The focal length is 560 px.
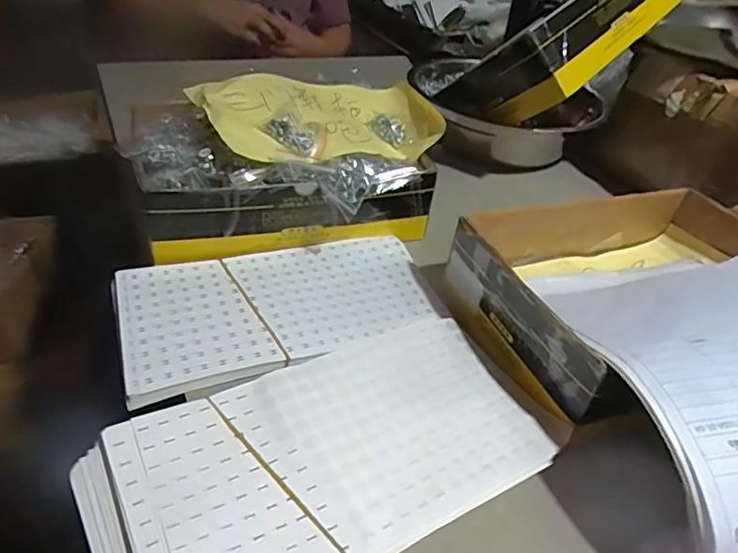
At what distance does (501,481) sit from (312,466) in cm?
10.7

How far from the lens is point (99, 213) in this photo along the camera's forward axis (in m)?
0.937

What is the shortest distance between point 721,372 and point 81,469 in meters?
0.356

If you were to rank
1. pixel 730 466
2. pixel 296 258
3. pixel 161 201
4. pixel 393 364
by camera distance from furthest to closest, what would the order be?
pixel 296 258
pixel 161 201
pixel 393 364
pixel 730 466

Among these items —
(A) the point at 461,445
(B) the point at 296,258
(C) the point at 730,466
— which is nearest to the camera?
(C) the point at 730,466

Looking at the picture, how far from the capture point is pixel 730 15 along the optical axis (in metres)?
0.648

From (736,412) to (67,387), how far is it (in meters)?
0.880

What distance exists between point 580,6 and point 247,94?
0.347 meters

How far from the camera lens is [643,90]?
630 millimetres

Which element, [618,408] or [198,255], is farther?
[198,255]

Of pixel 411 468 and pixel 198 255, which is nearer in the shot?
pixel 411 468

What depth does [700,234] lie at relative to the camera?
0.516m

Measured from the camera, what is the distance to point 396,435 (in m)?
0.331

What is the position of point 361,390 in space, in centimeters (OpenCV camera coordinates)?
(-0.5, 7.3, 35.2)

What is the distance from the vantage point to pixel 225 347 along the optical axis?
1.251 feet

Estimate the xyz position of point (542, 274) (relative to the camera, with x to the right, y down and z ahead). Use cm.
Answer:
(14.7, -0.2, 47.4)

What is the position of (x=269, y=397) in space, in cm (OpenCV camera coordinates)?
(-6.1, 7.4, 33.6)

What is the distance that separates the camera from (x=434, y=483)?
30.9 centimetres

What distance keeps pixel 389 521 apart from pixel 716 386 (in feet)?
0.622

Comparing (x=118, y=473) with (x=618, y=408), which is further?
(x=618, y=408)

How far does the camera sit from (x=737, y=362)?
31.8cm

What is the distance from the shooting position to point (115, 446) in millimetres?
300

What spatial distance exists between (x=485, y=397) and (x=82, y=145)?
1106 mm
